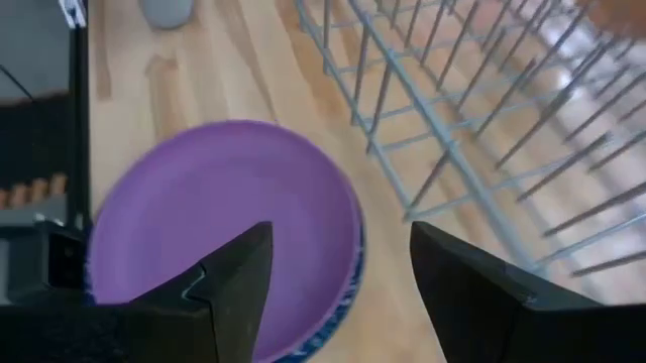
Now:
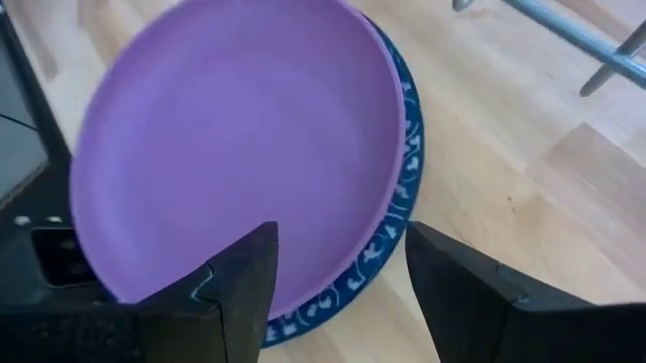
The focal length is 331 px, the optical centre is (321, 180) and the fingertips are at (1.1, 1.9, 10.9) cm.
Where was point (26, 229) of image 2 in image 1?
[46, 230]
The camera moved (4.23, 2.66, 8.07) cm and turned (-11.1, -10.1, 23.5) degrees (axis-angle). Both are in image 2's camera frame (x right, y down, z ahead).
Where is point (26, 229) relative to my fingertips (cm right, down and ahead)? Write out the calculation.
Match in image 1: (46, 230)
Lens distortion: small
Corrected for the turn = (46, 230) rotated by (11.1, 10.1, -23.5) degrees = (162, 245)
Shift in x = 162 − 26 = 136 px
Pixels from centre = 162 − 321 = -159 px
Depth = (focal length × move right − pixels from centre × move ahead) ÷ shift = (331 × 4.23 − (-159) × 8.07) ÷ 136 = (1400.13 − (-1283.13)) ÷ 136 = 2683.26 ÷ 136 = 19.7 cm
Right of the camera ≈ -17.8 cm
Down from the camera ≈ 3.0 cm
Offset = (right, down, depth) − fingertips = (-17.8, 3.0, 19.7) − (1.1, 1.9, 10.9) = (-18.9, 1.1, 8.8) cm
Between the fingers? no
